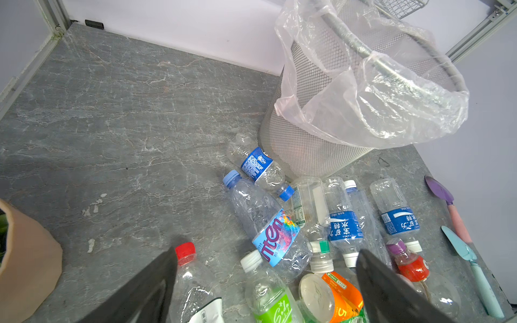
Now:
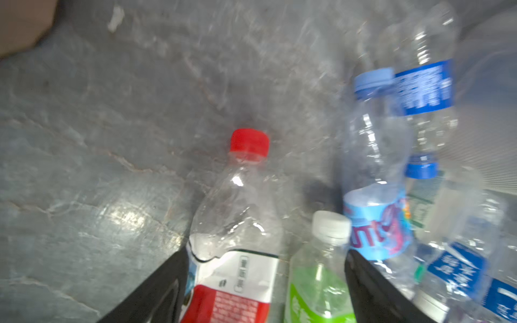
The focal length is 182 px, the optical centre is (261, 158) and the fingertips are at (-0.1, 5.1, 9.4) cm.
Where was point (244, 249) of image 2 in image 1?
[201, 307]
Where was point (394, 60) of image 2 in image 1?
[237, 159]
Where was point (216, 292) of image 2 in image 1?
out of view
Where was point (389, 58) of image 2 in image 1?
[236, 159]
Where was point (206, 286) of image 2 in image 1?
out of view
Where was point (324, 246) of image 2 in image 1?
[251, 273]
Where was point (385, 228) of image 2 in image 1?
[274, 240]
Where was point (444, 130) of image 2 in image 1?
[277, 172]
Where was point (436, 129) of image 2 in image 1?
[273, 175]
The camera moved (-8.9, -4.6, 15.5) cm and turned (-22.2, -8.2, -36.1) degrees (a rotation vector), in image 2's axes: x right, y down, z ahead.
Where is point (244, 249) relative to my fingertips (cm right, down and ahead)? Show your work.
In image 1: (201, 307)
Lens distortion: small, but non-square pixels can throw off triangulation
Depth ≈ 13.0 cm
Right of the camera ≈ -1.2 cm
Down from the camera ≈ 6.1 cm
From the fingertips = (right, down, depth) − fingertips = (-1.2, 6.1, 13.0) − (-0.1, 5.1, 9.4) = (-1.1, 1.0, 3.6) cm
If I closed now, would that point be between the fingertips? no
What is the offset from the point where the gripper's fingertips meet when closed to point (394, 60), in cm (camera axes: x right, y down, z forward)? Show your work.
In image 1: (237, 159)
Lens distortion: small
With the camera's turn undone = (237, 159) rotated by (22.2, 8.2, 36.1) degrees = (288, 82)
Disparity in x = 288 − 394 = -106 px
Pixels from centre = 288 − 261 = 27 px
Depth = (focal length × move right − pixels from centre × move ahead) ÷ disparity = (182 × (-8.9) − 27 × 15.5) ÷ (-106) = (-1619.8 − 418.5) ÷ (-106) = -2038.3 ÷ (-106) = 19.2 cm
Right of the camera ≈ 14.0 cm
Down from the camera ≈ -9.7 cm
From the fingertips = (right, down, depth) − fingertips = (14.0, -9.7, 19.2) − (-0.1, 5.1, 9.4) = (14.1, -14.8, 9.8) cm
If I closed now, would that point be between the fingertips? no
